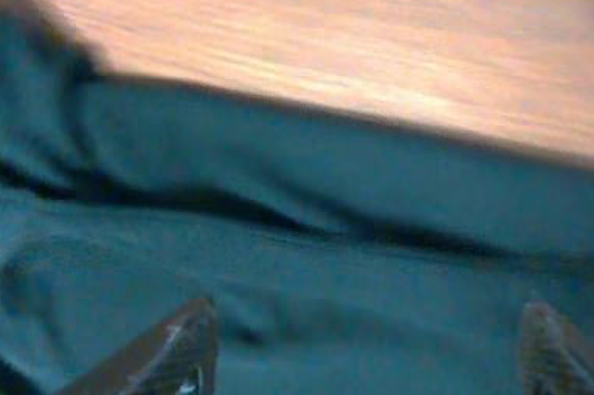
Question: How far sideways must you move the gripper to be aligned with the black fabric at pixel (113,197) in cm? Leave out the unit. Use signs: + is right.
Answer: -17.0

Question: How far forward is the black fabric at pixel (113,197), measured from the fingertips along where the gripper points in cm? Leave out the unit.
Answer: 21.7

